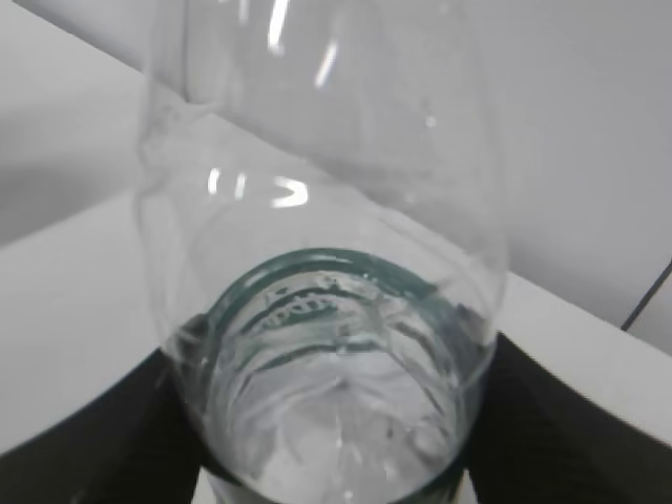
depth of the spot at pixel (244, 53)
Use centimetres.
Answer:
40
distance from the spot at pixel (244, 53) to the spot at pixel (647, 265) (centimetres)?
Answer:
31
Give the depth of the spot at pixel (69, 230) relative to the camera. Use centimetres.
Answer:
32
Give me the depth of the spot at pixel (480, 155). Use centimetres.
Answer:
32
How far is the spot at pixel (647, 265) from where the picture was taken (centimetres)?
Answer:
30
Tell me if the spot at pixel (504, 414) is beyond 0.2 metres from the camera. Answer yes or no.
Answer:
No.
